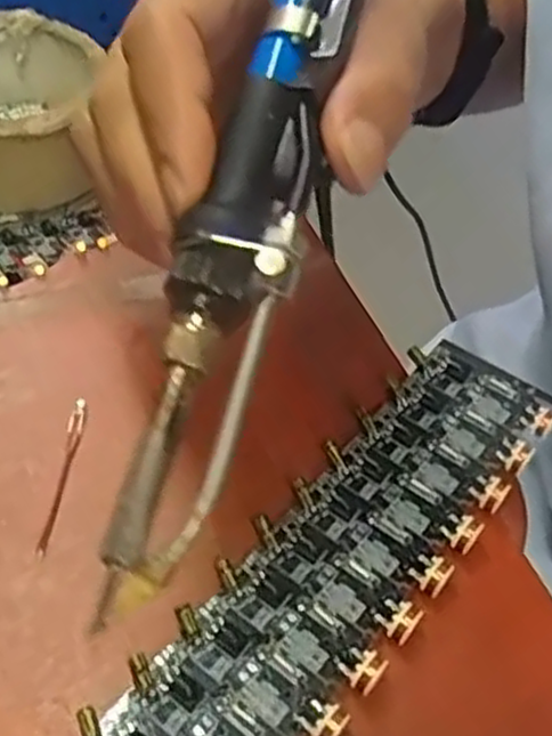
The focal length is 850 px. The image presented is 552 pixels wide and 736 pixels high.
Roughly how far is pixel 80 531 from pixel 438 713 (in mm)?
100

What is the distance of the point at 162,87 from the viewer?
190mm

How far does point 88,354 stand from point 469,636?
135 millimetres

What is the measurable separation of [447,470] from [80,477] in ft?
0.34

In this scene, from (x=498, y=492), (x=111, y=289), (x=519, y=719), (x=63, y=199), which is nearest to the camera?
(x=519, y=719)

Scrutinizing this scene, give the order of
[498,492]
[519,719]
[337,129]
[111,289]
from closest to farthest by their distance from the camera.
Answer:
[337,129]
[519,719]
[498,492]
[111,289]

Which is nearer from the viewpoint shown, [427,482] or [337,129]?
[337,129]

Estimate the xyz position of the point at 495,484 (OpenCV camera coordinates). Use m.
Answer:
(0.060, 0.032, 0.238)

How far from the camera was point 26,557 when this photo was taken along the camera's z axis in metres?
0.22

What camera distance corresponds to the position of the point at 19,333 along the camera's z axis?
26.3 cm

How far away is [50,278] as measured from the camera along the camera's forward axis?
0.917ft

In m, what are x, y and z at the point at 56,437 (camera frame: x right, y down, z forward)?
(-0.062, 0.020, 0.240)

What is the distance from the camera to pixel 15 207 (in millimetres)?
339

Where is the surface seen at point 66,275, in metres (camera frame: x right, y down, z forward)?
(-0.070, -0.031, 0.281)

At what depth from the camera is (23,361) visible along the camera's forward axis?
0.26 meters

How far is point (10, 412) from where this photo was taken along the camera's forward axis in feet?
0.80

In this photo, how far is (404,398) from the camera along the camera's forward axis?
10.18 inches

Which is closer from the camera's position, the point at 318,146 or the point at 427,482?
the point at 318,146

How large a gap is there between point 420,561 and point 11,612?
10.3 cm

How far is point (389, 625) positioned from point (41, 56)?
289 mm

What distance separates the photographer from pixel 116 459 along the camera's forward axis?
236 mm

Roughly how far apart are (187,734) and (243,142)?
0.440 ft

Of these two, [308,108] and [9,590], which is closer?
[308,108]
